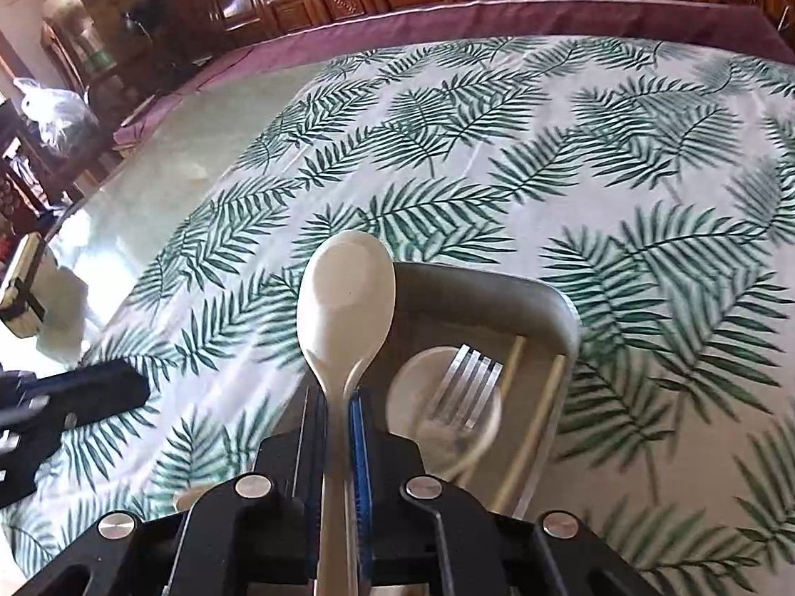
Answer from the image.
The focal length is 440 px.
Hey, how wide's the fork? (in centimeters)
2.5 cm
